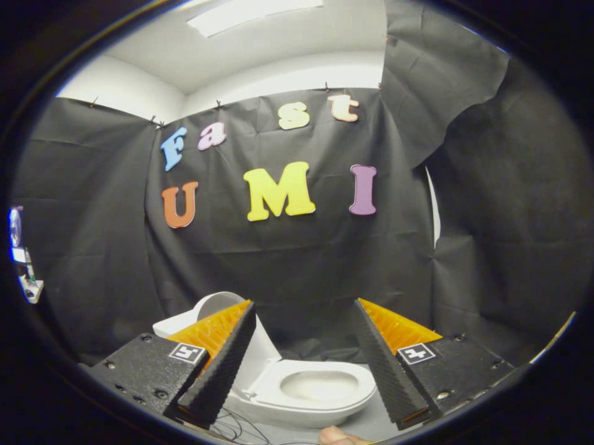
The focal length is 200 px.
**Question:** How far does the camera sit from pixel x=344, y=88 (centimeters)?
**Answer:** Around 107.1 centimeters.

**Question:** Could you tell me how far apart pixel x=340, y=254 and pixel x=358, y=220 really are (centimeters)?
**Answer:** Around 23.7 centimeters.

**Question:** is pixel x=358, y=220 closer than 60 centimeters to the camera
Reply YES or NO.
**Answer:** NO.

